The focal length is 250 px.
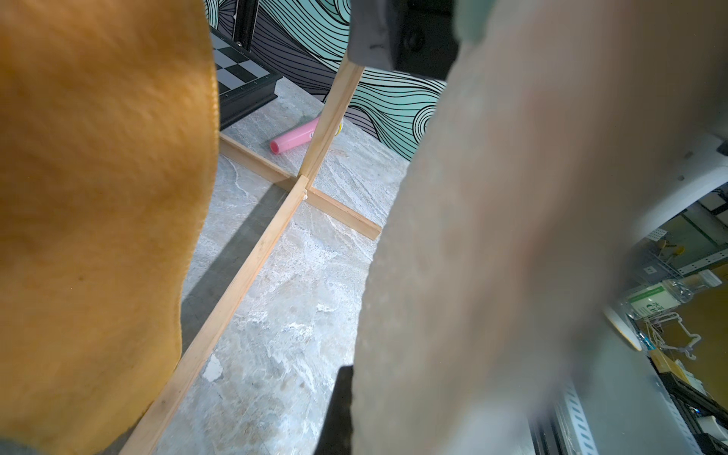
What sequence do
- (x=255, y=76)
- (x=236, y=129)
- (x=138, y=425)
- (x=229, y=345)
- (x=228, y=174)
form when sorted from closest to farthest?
(x=138, y=425) → (x=229, y=345) → (x=228, y=174) → (x=236, y=129) → (x=255, y=76)

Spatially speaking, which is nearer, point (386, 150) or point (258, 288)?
point (258, 288)

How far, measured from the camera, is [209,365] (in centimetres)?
22.0

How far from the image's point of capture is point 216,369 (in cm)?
22.1

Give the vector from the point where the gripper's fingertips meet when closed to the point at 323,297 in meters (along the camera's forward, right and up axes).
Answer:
(0.214, -0.044, -0.025)

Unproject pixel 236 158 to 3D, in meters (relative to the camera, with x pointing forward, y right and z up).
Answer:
(0.366, -0.177, 0.099)

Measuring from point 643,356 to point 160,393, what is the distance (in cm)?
99.2

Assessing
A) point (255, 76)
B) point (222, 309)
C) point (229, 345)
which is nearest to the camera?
point (222, 309)

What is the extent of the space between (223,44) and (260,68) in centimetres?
7.1

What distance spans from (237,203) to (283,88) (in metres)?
0.341

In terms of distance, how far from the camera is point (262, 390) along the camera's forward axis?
228 millimetres

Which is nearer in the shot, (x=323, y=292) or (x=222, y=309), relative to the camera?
(x=222, y=309)

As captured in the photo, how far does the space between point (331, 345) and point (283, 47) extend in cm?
64.7

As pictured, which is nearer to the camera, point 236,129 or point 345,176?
point 236,129

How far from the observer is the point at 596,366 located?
510mm

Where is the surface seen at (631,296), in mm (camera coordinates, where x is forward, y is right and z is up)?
(769, 826, -182)

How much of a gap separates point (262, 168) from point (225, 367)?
0.810 ft

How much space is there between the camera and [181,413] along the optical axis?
195 millimetres

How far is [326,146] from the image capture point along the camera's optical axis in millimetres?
316

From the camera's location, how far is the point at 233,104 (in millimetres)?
389

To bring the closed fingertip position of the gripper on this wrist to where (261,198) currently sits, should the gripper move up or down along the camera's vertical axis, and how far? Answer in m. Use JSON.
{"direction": "up", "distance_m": 0.093}

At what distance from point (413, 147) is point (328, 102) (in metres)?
0.457

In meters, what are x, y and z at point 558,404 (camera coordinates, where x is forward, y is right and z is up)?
(0.391, 0.307, -0.248)

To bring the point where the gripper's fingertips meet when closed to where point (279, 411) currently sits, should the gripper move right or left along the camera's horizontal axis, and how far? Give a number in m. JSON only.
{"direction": "left", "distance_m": 0.071}

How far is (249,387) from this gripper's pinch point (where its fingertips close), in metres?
0.179

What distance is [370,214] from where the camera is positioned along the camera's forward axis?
17.59 inches

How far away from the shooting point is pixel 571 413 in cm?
39.6
